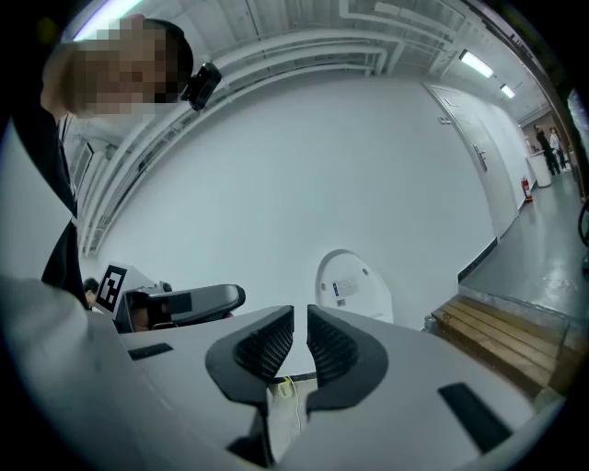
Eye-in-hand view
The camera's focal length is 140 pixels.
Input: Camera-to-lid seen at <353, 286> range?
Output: I'd say 767 millimetres.
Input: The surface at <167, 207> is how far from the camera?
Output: About 1052 millimetres.
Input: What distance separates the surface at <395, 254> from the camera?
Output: The depth is 820 millimetres.
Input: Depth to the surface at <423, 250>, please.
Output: 793 millimetres or so.
